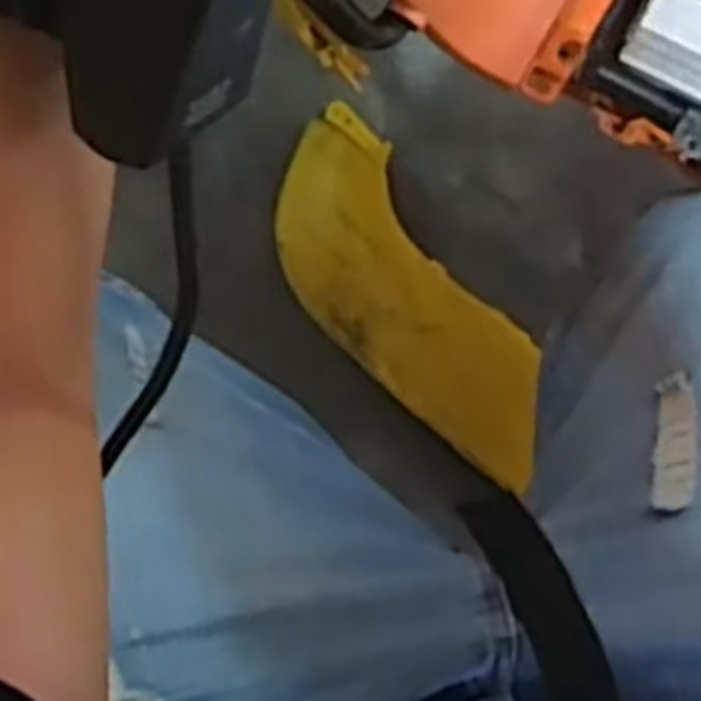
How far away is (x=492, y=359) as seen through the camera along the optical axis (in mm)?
910

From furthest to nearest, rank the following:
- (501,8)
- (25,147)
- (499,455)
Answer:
(499,455)
(501,8)
(25,147)

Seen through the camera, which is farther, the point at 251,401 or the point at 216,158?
the point at 216,158

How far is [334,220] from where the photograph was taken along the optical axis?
3.101ft

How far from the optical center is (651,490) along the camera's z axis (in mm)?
645

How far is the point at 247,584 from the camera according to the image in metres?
0.615

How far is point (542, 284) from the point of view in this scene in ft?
3.138

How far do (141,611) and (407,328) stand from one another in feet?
1.236

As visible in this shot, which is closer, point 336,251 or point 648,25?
point 648,25

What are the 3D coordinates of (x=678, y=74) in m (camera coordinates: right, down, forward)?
(0.195, -0.164, 0.763)

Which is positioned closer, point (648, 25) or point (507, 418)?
point (648, 25)

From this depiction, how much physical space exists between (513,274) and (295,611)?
0.425 m

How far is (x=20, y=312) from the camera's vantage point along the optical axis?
0.279m

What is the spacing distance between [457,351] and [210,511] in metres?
0.320

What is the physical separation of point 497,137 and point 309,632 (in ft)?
1.688

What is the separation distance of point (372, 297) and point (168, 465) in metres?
0.312

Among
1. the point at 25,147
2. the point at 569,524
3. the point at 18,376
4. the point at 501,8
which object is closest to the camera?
the point at 25,147

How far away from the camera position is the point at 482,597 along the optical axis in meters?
0.606

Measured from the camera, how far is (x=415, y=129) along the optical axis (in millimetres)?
1016

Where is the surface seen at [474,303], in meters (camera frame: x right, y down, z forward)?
(0.088, -0.034, 0.922)

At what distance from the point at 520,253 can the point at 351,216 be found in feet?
0.433

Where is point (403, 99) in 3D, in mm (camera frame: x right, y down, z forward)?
(41, -196, 1011)

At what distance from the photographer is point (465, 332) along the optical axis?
919 mm
